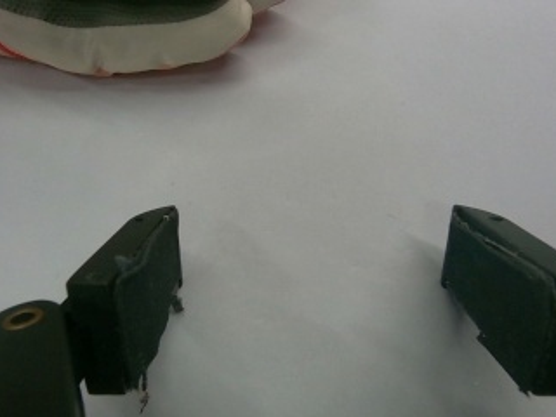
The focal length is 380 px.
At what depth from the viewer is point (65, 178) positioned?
0.360ft

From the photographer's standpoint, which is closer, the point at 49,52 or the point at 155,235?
the point at 155,235

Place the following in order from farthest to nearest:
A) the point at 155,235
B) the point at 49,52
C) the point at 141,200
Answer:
the point at 49,52
the point at 141,200
the point at 155,235

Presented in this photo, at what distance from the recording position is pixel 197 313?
0.296ft

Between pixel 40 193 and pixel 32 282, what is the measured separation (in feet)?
0.087

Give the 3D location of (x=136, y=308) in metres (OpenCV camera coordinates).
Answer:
(-0.025, 0.018, 0.068)

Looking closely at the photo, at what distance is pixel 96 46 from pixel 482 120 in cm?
13.6

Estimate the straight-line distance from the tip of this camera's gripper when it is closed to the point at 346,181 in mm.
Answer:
23

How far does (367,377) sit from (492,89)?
116mm

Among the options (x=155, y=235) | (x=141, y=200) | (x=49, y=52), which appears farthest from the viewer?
(x=49, y=52)

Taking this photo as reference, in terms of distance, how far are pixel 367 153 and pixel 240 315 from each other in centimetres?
7.0

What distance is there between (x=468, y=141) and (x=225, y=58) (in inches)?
3.81

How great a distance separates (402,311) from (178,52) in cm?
10.8

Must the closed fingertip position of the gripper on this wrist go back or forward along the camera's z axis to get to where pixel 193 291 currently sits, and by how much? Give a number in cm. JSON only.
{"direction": "back", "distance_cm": 1.9}

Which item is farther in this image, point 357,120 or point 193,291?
point 357,120

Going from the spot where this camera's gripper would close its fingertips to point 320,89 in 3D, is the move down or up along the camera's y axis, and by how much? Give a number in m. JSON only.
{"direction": "up", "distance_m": 0.051}

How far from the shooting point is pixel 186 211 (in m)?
0.103

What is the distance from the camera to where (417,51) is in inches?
5.98

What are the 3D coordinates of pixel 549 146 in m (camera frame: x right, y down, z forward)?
(0.094, -0.021, 0.130)

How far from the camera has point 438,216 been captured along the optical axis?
10.7cm

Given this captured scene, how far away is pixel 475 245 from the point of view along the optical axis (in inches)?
3.07

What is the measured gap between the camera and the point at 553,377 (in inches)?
2.46

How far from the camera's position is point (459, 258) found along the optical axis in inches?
3.31

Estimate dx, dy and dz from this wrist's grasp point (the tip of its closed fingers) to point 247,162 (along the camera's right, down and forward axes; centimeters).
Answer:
(-1.9, -2.0, 0.1)

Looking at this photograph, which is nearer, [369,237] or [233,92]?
[369,237]

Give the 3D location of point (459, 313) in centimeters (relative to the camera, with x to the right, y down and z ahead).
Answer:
(4.3, 2.5, 9.0)

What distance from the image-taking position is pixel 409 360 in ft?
0.312
